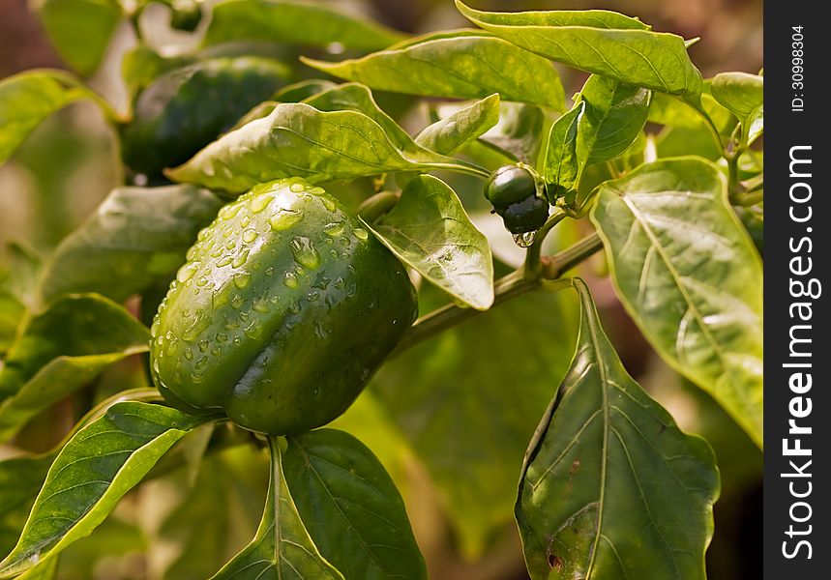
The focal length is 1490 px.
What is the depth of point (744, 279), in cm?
34.1
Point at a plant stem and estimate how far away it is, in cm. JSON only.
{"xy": [502, 292], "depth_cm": 41.1}
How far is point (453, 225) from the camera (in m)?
0.37
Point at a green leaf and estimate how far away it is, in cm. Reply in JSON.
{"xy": [304, 152], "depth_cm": 38.3}
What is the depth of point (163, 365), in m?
0.38
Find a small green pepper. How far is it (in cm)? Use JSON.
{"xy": [280, 311], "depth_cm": 36.8}
